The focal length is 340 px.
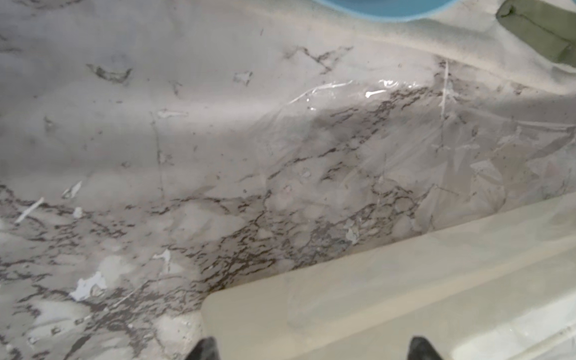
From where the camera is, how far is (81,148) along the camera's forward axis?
0.13 metres

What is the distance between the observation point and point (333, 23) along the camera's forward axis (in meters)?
0.14

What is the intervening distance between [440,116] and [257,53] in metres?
0.11

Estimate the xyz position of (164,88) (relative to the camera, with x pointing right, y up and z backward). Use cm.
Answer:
(-4.8, 3.4, -13.4)

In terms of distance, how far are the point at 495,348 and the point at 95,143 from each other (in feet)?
0.54

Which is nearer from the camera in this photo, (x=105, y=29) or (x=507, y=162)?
(x=105, y=29)

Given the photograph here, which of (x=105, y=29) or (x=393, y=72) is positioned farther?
(x=393, y=72)

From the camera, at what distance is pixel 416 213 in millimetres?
197

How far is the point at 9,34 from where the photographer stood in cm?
11.4

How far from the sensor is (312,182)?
16.7 cm

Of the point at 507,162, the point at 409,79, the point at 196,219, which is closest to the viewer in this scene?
the point at 196,219

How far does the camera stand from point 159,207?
0.14 m

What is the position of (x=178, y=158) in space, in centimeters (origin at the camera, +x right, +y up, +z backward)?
(-4.5, 0.9, -14.2)

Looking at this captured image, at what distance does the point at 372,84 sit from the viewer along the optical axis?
166 millimetres

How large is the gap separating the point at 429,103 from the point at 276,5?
0.10 m

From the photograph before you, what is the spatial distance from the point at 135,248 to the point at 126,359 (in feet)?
0.16

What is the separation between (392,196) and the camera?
0.19 meters

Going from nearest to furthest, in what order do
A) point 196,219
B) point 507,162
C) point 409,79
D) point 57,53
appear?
1. point 57,53
2. point 196,219
3. point 409,79
4. point 507,162

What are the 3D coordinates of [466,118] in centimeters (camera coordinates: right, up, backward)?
(10.8, 3.5, -19.5)

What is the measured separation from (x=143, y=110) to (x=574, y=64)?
0.27 m

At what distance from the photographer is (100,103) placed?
127mm

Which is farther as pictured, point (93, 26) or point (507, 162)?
point (507, 162)

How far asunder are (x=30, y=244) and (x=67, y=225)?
0.01 metres
